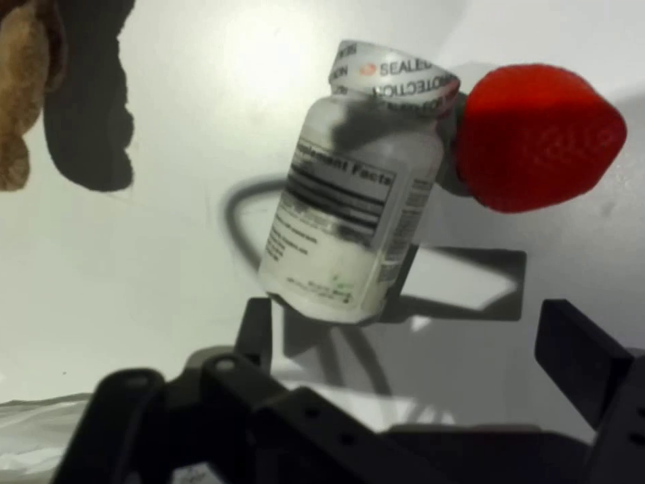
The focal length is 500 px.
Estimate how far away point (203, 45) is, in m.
0.19
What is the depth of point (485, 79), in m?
0.15
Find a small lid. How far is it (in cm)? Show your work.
Position in the image: (378, 72)
Opposite edges: (334, 62), (456, 97)
Span in pixels = sqrt((456 - 334)**2 + (97 - 62)**2) = 127 px
Physical span ~ 3.9 cm
Distance from the camera = focal length * physical span / span in pixels = 500 * 3.9 / 127 = 15.4 cm
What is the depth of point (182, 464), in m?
0.12
